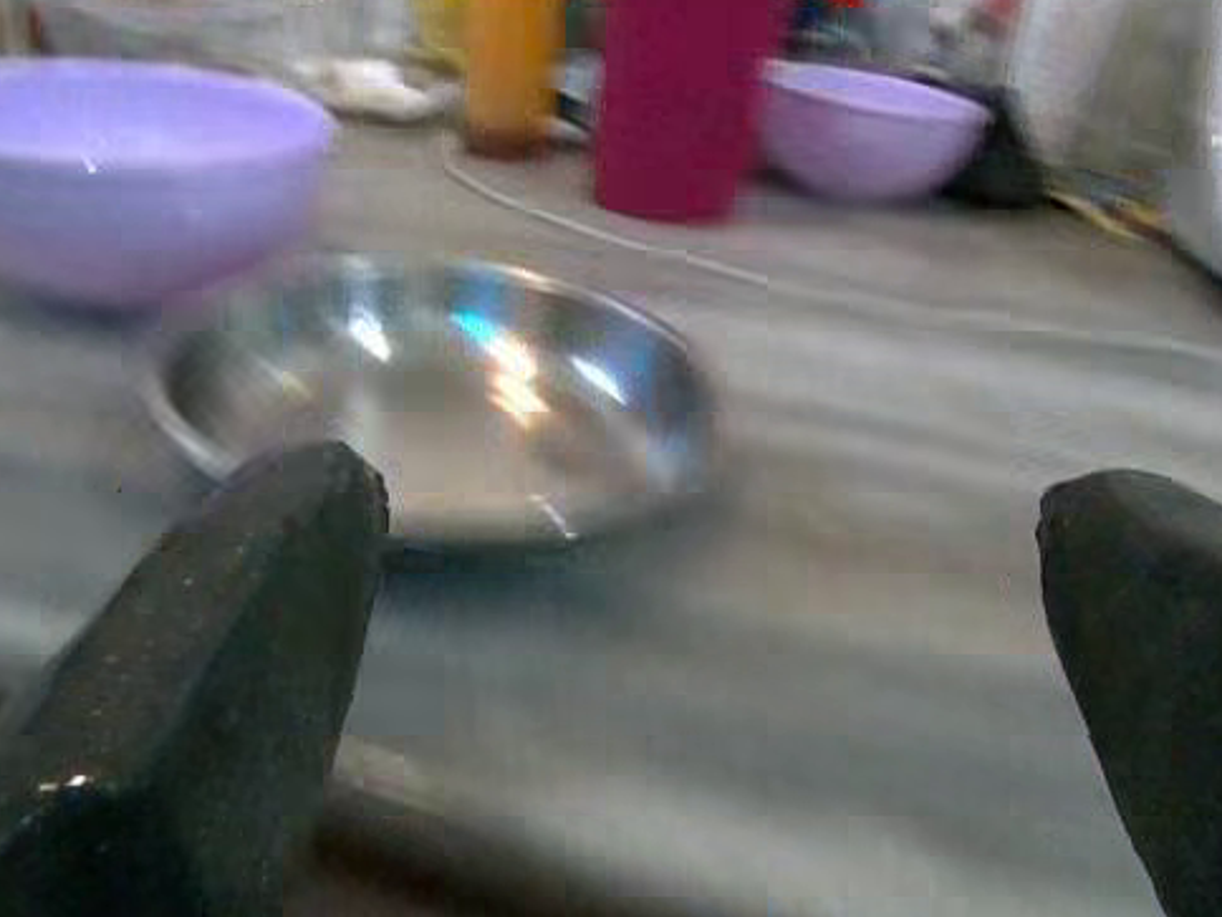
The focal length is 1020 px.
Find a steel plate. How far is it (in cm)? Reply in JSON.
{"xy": [433, 387], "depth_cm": 30.4}
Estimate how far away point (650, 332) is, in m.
0.321
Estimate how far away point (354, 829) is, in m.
0.191
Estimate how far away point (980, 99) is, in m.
0.649
